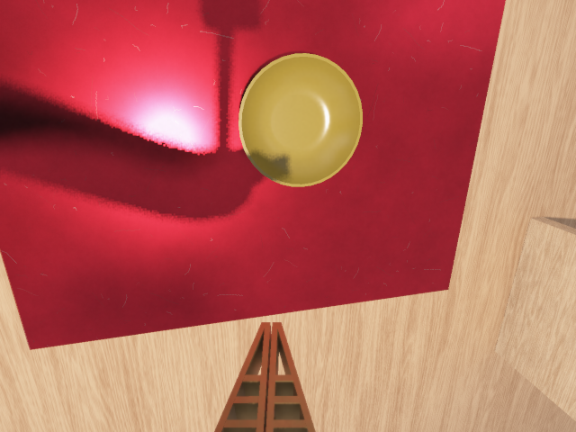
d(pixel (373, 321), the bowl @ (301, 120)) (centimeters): 143
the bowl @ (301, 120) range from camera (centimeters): 38
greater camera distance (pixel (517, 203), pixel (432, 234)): pixel (517, 203)
